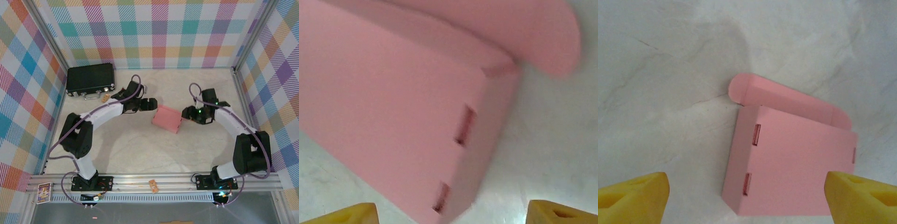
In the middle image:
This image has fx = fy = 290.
- the paper box @ column 385, row 109 range from camera: 16.4 cm.
- the surface at column 539, row 133 to the surface at column 525, row 175 dist: 2.9 cm.
- the surface at column 431, row 137 distance from viewpoint: 14.9 cm.
- measured depth of the surface at column 539, row 133: 16.5 cm.
- lens-to-surface at column 415, row 11 distance: 19.4 cm.
